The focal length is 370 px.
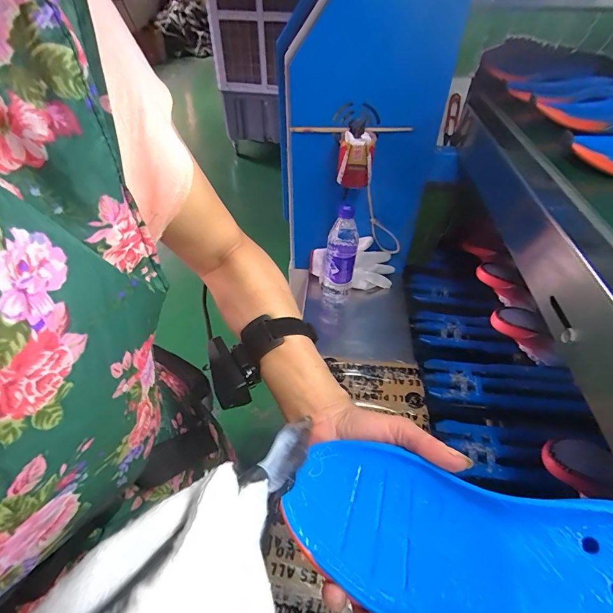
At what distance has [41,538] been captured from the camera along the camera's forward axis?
0.618ft

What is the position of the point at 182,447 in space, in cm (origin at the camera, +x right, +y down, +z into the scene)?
(-12.2, 13.8, 36.1)

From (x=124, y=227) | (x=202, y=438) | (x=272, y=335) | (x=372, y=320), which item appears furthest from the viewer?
(x=372, y=320)

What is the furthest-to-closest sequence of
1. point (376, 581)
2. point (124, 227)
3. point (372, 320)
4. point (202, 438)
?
point (372, 320) → point (202, 438) → point (376, 581) → point (124, 227)

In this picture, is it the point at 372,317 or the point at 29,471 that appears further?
the point at 372,317

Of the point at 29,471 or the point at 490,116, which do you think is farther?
the point at 490,116

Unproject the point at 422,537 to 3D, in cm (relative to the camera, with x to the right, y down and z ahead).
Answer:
(7.0, 14.0, 22.2)

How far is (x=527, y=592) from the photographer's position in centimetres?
18.4

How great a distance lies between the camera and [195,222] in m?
0.317

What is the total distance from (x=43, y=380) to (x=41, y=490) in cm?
6.1

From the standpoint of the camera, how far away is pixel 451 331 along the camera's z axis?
81.2 cm

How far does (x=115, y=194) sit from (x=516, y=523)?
0.891ft

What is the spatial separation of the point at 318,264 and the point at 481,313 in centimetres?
39.2

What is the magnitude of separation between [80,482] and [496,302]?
856 mm

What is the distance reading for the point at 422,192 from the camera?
798mm

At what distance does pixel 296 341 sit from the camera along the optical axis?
338mm

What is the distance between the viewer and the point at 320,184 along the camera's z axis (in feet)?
2.571

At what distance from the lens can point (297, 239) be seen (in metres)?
0.869

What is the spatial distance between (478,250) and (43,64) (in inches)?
34.87

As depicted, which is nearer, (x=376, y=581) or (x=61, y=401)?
(x=61, y=401)

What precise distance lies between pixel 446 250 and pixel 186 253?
73.1 centimetres

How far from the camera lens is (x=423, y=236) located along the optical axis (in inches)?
35.72

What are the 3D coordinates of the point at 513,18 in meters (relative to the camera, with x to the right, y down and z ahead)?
(0.318, -0.442, 0.561)
